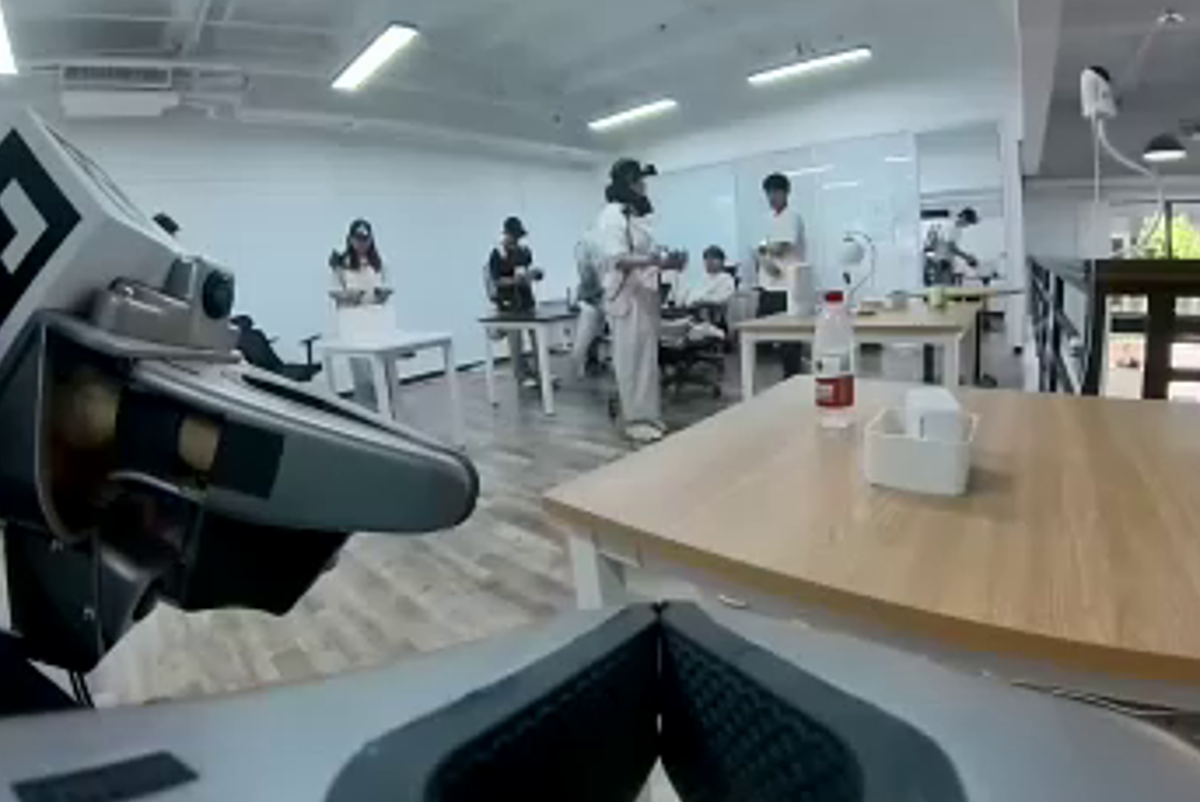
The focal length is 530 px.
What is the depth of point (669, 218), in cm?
589.4
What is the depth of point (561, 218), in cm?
608.0
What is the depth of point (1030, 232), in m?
4.815
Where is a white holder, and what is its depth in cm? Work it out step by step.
Position in the image: (897, 460)
Edges: (864, 449), (969, 454)
Size in the image = √((969 − 864)² + (454 − 449)²) = 105 px
Real size ≈ 11.8 cm
Depth = focal length × real size / size in the image = 530 × 11.8 / 105 = 59.6 cm
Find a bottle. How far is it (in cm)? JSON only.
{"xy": [837, 337], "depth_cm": 80.6}
